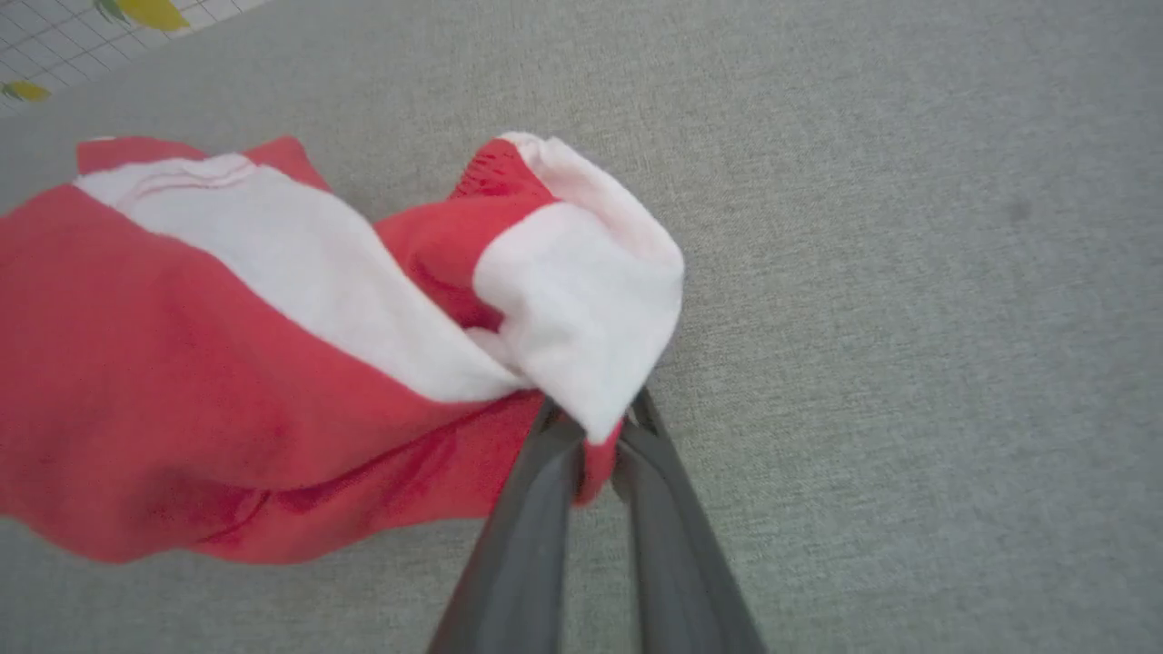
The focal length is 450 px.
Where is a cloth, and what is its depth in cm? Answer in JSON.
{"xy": [273, 345], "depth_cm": 9.4}
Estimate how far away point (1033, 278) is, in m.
0.128
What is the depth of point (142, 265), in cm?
9.8
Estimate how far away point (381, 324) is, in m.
0.094
